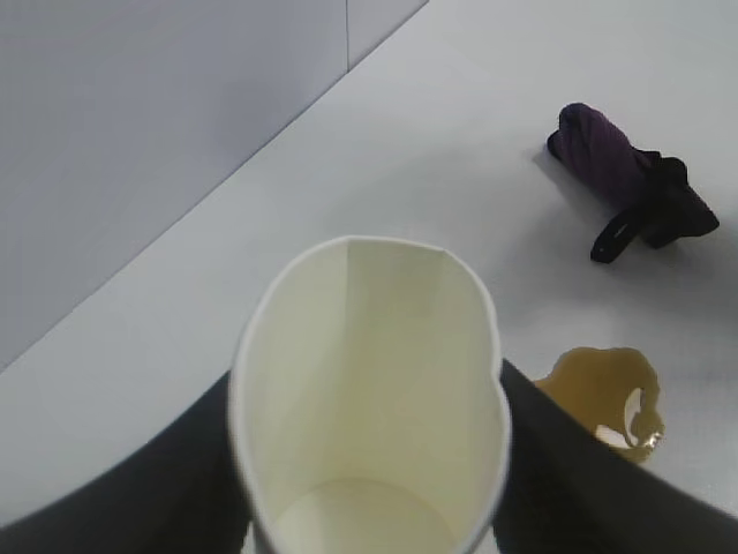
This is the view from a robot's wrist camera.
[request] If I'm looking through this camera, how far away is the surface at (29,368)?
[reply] Approx. 30.1 cm
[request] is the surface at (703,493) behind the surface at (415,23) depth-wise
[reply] No
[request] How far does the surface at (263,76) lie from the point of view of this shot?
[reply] Approx. 37.2 cm
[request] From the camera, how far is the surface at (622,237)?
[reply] Approx. 31.5 cm
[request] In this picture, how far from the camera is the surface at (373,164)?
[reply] Approx. 38.9 cm
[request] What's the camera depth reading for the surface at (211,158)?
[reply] Approx. 36.2 cm
